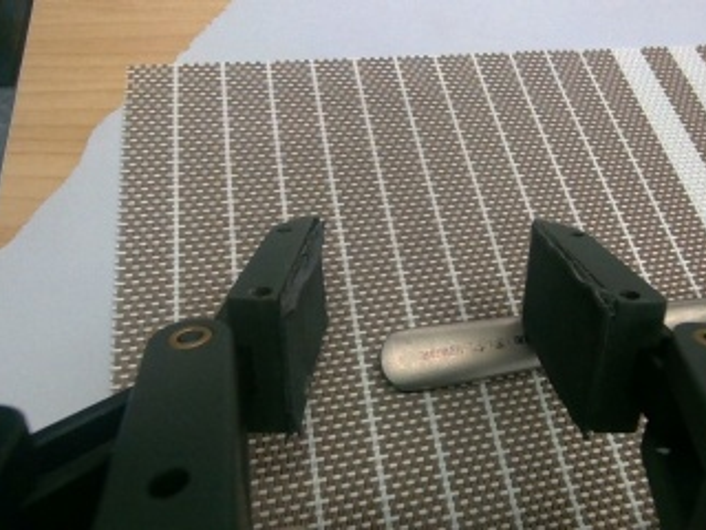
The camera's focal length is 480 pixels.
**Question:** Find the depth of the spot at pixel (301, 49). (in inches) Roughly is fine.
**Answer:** It's roughly 6 in from the lens.

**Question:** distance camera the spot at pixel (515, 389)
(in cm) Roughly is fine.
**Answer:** Around 10 cm.

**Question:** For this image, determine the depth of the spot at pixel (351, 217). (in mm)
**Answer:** Maybe 121 mm.

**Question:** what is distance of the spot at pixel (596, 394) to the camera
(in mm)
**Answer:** 71 mm, roughly.

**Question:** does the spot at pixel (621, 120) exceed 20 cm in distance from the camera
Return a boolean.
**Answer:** false

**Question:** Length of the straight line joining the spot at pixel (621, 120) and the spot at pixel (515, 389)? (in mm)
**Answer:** Somewhere around 94 mm.

